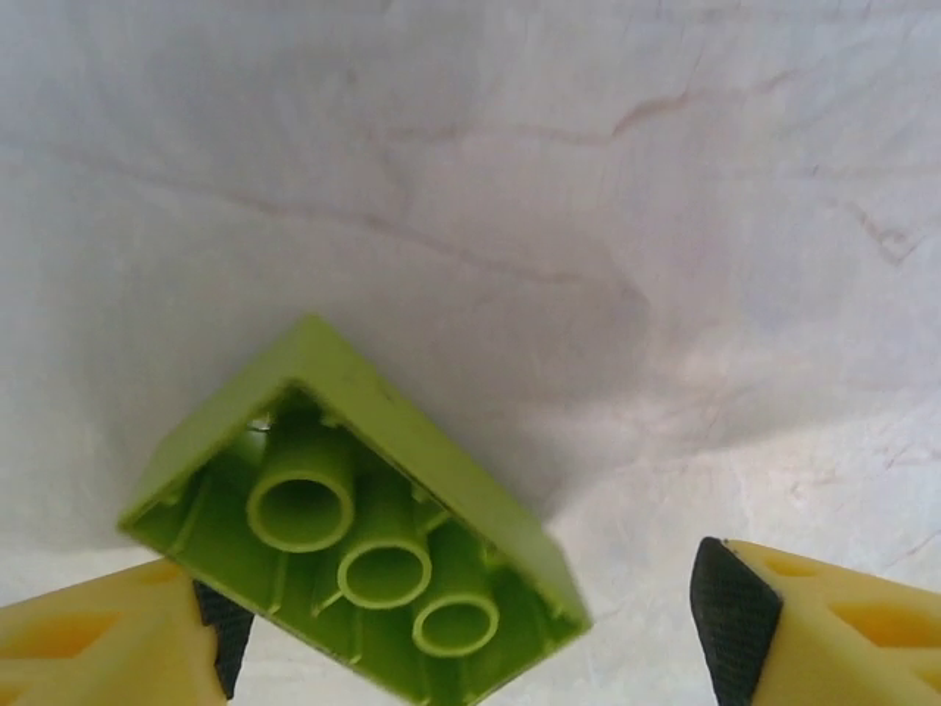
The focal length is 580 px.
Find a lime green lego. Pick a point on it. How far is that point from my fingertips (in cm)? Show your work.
Where the fingertips would meet: pixel (472, 572), depth ≈ 9.3 cm
Lime green lego: pixel (309, 493), depth ≈ 8.3 cm
Forward = object depth − fingertip depth = 8.3 − 9.3 = -1.0 cm
Right of the fingertips ≈ -2.4 cm
Down from the fingertips ≈ -1.5 cm
Total distance = √(forward² + right² + down²) = √((-1.0)² + (-2.4)² + (-1.5)²) = 3.0 cm
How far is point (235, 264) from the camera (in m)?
0.08
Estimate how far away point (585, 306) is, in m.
0.09
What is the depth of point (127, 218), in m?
0.08
